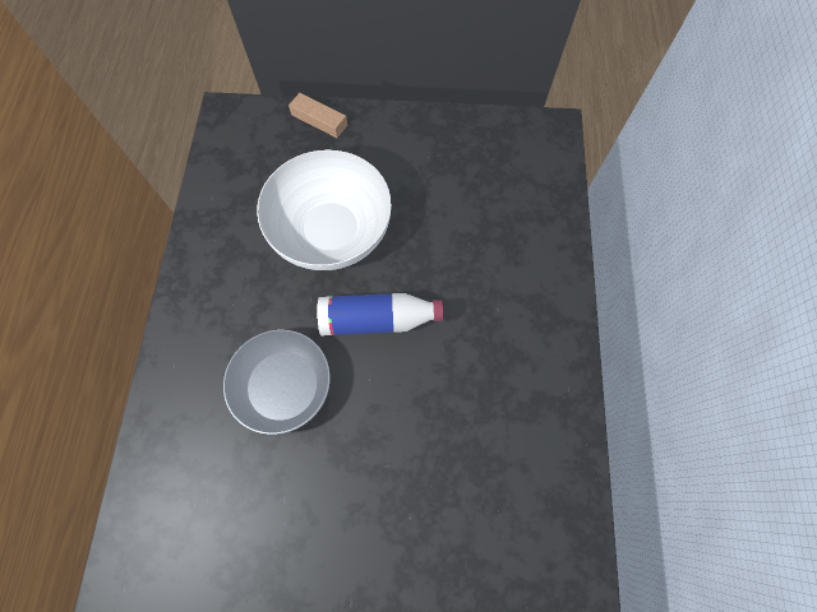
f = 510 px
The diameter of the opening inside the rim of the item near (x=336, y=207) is 19.4 centimetres.
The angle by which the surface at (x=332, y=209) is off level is 1 degree.
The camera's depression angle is 69 degrees.
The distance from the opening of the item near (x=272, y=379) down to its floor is 3.4 centimetres.
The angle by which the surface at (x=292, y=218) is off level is 27 degrees.
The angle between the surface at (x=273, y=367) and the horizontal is 0 degrees.
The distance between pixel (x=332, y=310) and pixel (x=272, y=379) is 13.1 centimetres.
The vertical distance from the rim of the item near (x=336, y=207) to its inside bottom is 6.3 centimetres.
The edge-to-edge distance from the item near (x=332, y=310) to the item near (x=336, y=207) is 3.9 centimetres.
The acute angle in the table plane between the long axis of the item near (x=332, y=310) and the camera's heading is 87 degrees.
